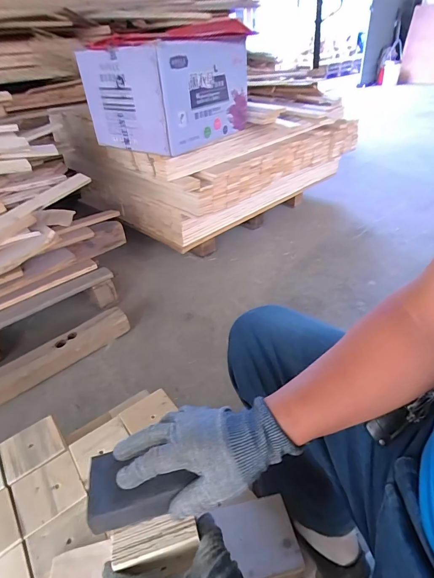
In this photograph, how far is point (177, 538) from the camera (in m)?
0.36

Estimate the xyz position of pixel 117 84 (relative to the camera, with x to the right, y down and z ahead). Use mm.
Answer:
(-307, -633, 1039)

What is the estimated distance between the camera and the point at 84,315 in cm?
140.7

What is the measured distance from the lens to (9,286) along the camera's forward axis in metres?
1.03

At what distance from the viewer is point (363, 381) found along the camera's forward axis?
1.176 feet

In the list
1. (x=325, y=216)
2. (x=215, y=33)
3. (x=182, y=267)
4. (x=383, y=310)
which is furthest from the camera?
(x=325, y=216)

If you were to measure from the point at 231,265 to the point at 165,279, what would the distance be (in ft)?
1.03

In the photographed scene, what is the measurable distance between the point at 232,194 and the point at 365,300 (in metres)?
0.67

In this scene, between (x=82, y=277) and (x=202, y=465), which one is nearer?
(x=202, y=465)

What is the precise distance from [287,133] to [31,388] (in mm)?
1439

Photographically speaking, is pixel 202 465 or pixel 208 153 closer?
pixel 202 465

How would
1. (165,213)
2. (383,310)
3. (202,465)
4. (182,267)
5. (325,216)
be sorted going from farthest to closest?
(325,216) > (182,267) > (165,213) > (383,310) > (202,465)

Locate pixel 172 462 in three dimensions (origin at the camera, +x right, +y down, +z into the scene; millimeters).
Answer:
(-46, 181, 349)

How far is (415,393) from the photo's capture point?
358 millimetres

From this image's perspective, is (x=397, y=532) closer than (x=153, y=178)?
Yes

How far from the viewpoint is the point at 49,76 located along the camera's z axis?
200.2 centimetres

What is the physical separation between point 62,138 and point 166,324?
3.766 feet

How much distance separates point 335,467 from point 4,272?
94.9 centimetres

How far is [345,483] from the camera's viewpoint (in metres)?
0.42

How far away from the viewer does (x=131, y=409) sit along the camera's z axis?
0.61 m

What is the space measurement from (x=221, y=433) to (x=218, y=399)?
25.43 inches

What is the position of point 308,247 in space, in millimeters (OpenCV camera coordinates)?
(447, -201, 1648)

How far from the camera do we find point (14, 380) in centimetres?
103.9
